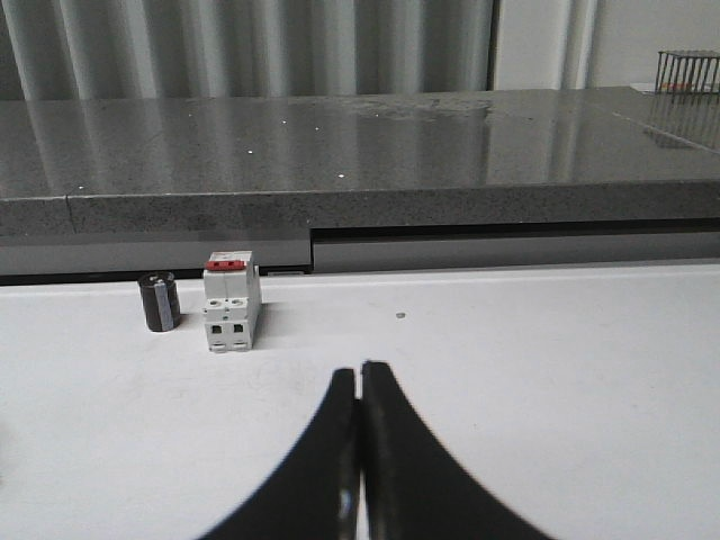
Prompt: Measuring sideways from the breaker, which edge of the frame, right or left, could a ruler reach only in the longest distance?
Response: Right.

Prompt: If the camera panned left, would the breaker's distance from the centre of the view grow?
Response: No.

Prompt: Moving the dark cylinder located at (159, 289) the least distance sideways to touch a side border, which border, left or right, would it touch?
Response: Left.

